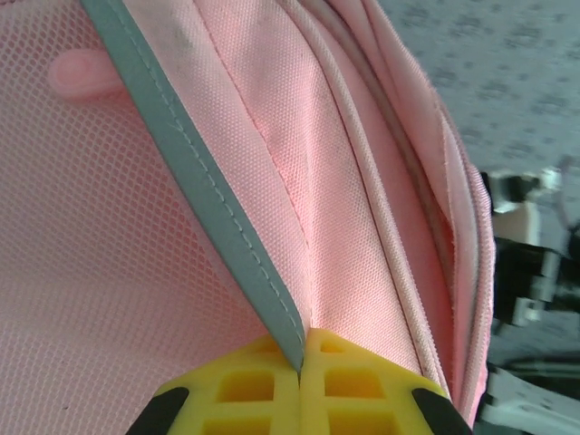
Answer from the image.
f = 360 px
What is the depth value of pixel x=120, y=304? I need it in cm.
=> Approximately 9.4 centimetres.
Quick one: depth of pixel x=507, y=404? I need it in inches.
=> Approximately 18.6 inches.
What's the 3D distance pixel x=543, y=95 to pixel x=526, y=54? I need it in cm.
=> Approximately 7.1 centimetres.
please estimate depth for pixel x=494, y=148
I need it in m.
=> Approximately 0.644 metres.
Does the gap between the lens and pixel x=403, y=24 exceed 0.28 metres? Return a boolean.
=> True
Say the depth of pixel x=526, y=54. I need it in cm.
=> Approximately 55.3 centimetres.
